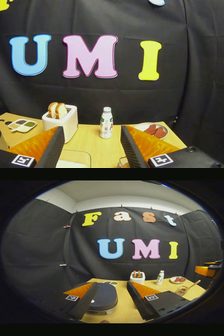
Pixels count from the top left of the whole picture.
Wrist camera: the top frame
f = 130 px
Q1. Which one is closer to the lens, pixel (x=57, y=42) or the divided dish near (x=22, y=125), in this image?
A1. The divided dish near (x=22, y=125).

Q2. For the small bottle near (x=106, y=122) and the white toaster near (x=63, y=122), which is farther from the camera?
A2. The small bottle.

Q3. I'd like the distance from the camera to pixel (x=137, y=0).
A3. 86.2 cm.

Q4. Can you tell how far pixel (x=77, y=15) is from the camera?
A4. 78.1 cm.

